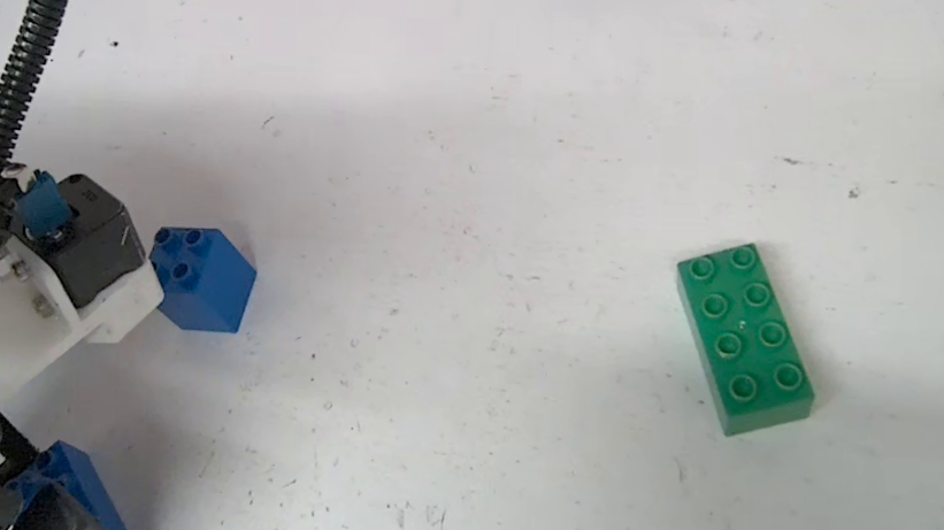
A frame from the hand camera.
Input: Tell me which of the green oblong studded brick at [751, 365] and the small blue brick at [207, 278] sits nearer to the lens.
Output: the green oblong studded brick
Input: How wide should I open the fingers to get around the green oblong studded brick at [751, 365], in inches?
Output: 1.3 in
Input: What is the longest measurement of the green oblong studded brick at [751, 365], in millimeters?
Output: 65 mm
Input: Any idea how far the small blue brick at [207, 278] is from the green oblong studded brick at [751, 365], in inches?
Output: 9.1 in
